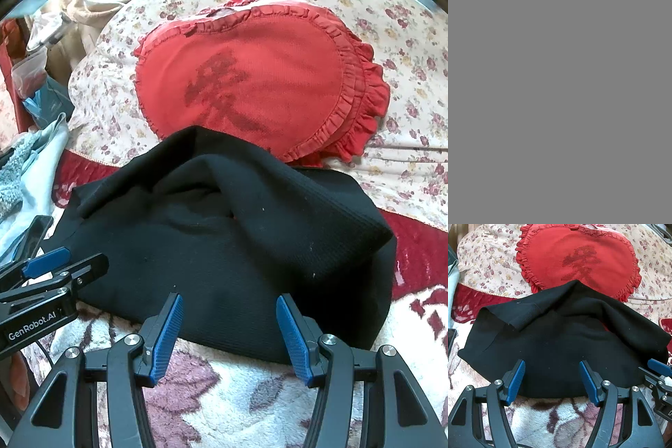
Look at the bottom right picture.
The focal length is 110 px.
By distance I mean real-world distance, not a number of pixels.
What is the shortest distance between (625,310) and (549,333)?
16.8 cm

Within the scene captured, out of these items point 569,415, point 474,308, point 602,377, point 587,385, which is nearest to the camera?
point 587,385

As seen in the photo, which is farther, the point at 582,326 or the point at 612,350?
the point at 582,326

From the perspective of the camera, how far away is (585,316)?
0.722 ft

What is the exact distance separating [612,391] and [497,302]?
330 millimetres

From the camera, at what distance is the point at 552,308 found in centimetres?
19.0

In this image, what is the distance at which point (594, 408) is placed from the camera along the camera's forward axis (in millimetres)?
126

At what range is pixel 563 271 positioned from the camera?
25.3cm

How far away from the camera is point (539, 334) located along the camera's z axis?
0.16 meters

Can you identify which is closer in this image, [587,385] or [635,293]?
[587,385]

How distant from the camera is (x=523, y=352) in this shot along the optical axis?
0.462ft

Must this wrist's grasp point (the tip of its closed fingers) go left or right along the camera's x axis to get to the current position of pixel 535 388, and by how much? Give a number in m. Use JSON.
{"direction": "left", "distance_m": 0.020}

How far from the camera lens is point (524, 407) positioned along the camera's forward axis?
0.384 ft

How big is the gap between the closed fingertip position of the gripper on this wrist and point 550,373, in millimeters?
14

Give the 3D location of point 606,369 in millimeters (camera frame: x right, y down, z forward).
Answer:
(78, 54, 157)

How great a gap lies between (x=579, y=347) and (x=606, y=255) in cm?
26.4

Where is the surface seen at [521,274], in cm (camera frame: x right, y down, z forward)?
(-13.5, -22.4, 32.5)

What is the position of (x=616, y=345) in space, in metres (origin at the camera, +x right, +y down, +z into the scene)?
(0.109, 0.018, 0.185)

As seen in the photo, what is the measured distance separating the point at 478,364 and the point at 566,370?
0.14 meters

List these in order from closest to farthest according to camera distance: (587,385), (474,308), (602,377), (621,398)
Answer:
(621,398)
(587,385)
(602,377)
(474,308)

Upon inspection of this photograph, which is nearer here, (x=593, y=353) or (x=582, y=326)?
(x=593, y=353)

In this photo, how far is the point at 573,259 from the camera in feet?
0.75

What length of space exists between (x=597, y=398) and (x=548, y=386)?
0.252ft

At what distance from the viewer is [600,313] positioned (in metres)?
0.21

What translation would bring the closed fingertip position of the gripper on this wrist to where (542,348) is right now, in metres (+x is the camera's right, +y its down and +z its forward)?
(-0.015, -0.018, 0.020)

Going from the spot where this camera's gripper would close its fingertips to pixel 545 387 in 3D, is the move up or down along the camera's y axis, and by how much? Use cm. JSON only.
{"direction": "down", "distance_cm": 3.1}

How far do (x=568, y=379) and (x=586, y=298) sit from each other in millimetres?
167
